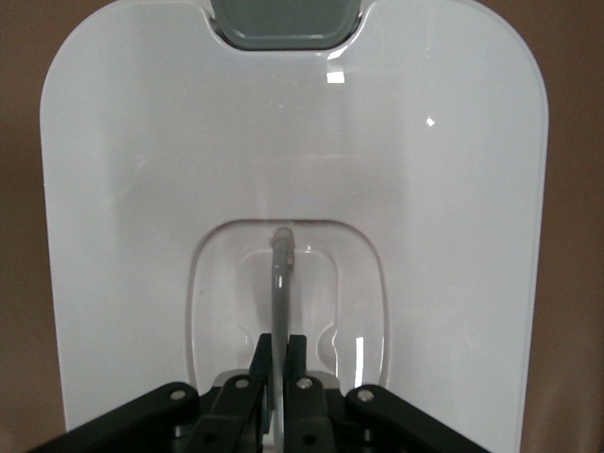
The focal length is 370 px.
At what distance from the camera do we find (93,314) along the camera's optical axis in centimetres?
17.9

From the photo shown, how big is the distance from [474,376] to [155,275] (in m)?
0.161

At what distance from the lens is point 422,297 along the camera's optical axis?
169mm

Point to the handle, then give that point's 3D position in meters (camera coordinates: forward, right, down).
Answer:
(280,275), at (0.164, -0.011, 0.020)

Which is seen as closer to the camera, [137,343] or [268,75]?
[268,75]

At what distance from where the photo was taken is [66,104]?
16.3 centimetres

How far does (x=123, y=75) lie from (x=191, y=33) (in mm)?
36

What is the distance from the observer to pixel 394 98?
0.513 feet

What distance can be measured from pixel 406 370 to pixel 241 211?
109 millimetres

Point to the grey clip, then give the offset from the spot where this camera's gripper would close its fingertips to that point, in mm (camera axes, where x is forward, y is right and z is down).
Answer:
(286, 25), offset (-13, 3, -148)

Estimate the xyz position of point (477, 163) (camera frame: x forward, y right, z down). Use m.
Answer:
(0.159, 0.075, -0.029)

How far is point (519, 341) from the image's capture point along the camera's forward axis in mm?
172

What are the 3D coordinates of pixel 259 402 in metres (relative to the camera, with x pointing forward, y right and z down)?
(0.113, -0.014, 0.053)

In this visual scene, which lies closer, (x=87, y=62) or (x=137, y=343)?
(x=87, y=62)

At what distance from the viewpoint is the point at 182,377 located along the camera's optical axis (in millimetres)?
187

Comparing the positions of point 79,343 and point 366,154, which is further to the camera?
point 79,343

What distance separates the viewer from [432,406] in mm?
179

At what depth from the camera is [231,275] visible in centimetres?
17.4

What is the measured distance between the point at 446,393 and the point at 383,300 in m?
0.056
